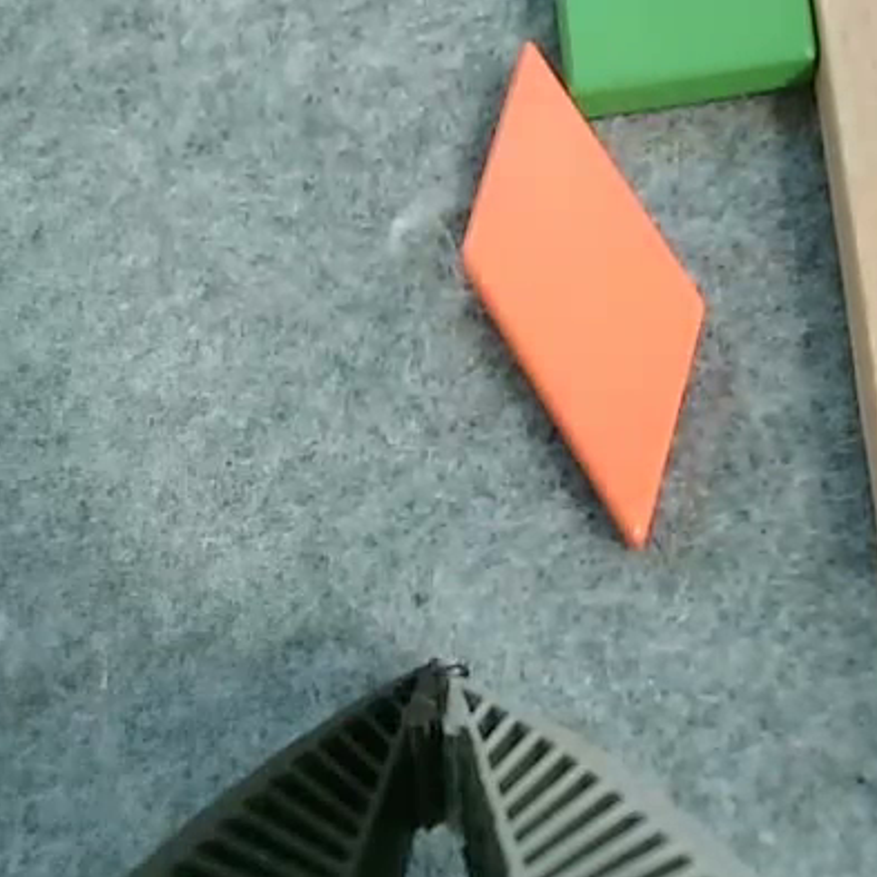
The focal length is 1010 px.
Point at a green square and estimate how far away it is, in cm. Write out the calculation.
Pixel: (637, 52)
Edges: (563, 56), (815, 56)
Size in pixels = 815 - 563 = 252 px
Real size ≈ 3.5 cm
Depth = focal length × real size / size in pixels = 1010 × 3.5 / 252 = 14.0 cm
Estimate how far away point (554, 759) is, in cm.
10.2
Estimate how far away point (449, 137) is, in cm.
15.3
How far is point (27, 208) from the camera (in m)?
0.164
